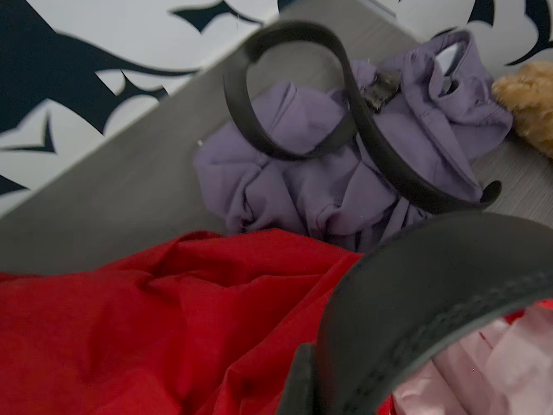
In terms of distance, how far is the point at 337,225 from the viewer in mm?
318

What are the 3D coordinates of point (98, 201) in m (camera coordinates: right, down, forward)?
(-0.246, -0.008, 0.441)

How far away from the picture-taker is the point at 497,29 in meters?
0.401

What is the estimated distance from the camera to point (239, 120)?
321 mm

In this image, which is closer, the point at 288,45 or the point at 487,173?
the point at 487,173

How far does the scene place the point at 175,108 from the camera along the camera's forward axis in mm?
484

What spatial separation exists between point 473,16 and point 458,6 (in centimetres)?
3.1

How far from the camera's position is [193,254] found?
1.039 feet

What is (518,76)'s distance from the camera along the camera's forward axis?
0.322 meters

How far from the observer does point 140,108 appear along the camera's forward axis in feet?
1.651

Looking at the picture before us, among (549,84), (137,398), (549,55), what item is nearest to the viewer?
(137,398)

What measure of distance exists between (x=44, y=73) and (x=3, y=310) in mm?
280

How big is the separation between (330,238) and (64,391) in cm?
26.5

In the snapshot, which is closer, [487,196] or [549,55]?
[487,196]

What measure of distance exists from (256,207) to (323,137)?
139 mm

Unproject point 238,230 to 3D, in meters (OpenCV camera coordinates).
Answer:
(-0.043, 0.026, 0.356)

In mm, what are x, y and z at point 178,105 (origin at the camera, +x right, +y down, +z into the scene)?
(-155, -156, 485)

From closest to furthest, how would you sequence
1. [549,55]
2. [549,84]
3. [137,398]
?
1. [137,398]
2. [549,84]
3. [549,55]

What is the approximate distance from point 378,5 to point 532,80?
35.7cm

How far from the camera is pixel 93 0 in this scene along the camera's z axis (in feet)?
1.256

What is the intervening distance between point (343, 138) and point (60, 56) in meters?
0.376

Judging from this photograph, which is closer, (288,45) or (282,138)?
(282,138)

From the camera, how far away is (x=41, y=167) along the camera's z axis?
472mm
